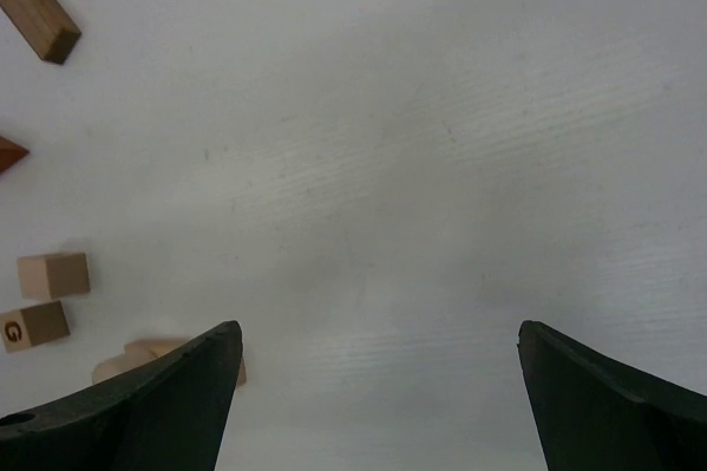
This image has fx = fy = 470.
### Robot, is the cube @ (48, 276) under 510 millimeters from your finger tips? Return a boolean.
True

